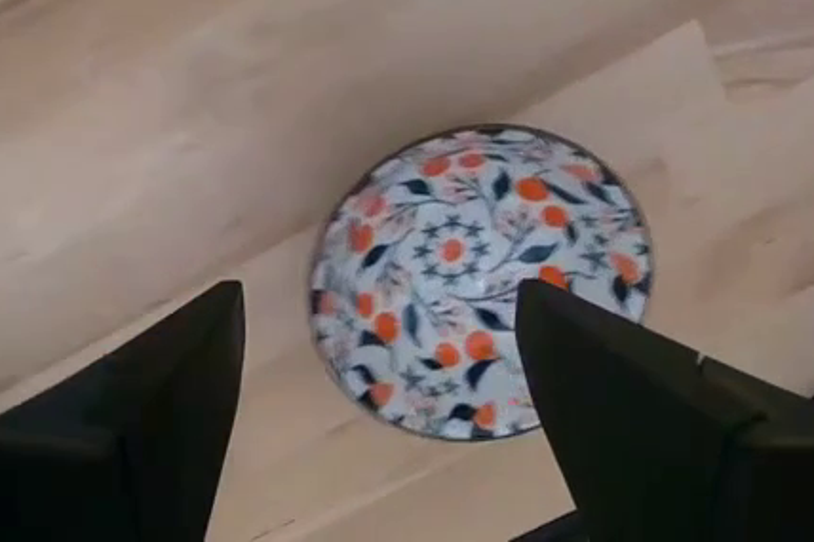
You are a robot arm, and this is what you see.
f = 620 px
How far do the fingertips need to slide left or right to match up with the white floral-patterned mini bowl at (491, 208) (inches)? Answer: 2.2 to the right
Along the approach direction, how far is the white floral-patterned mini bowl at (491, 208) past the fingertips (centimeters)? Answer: 14.1
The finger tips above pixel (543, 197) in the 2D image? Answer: no
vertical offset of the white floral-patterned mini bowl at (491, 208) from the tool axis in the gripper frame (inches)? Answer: 1.3 down
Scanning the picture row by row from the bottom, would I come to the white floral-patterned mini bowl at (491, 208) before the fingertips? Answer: no
